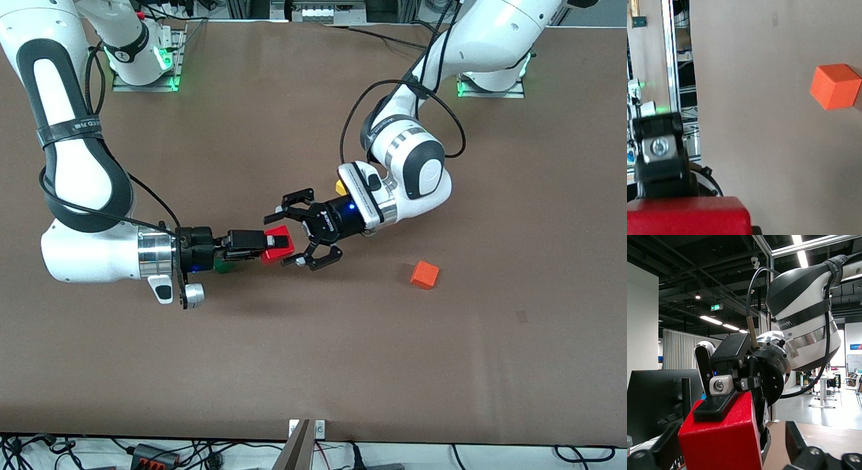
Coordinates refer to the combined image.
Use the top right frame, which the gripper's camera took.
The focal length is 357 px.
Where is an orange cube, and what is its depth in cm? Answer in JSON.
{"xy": [835, 85], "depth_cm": 50.1}
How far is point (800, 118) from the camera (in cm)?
69.0
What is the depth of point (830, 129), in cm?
60.2
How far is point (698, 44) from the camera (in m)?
1.336
